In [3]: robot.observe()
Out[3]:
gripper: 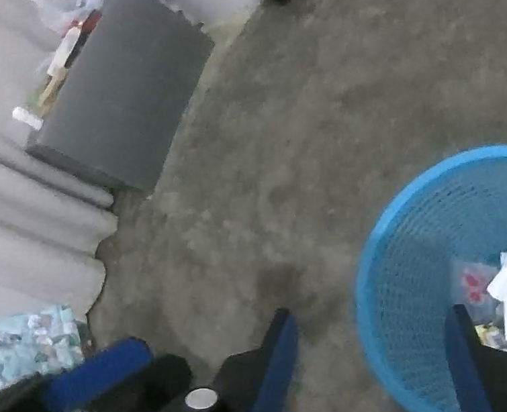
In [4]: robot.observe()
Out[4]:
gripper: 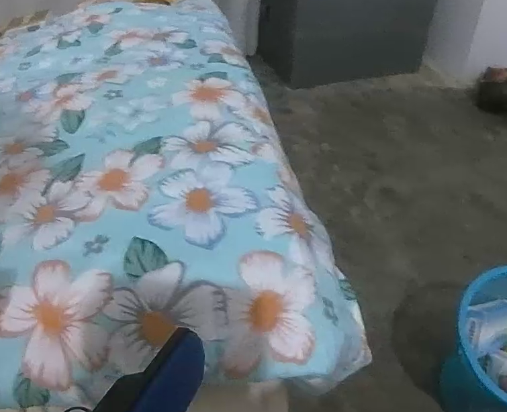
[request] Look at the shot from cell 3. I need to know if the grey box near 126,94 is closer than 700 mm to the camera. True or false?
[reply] False
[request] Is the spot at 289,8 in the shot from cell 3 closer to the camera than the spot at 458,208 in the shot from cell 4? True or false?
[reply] False
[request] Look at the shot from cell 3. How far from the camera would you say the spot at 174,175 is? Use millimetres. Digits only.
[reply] 1215
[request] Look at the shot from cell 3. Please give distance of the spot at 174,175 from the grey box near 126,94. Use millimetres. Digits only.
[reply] 285
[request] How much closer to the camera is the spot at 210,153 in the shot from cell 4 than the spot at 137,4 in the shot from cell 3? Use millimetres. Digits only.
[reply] 871
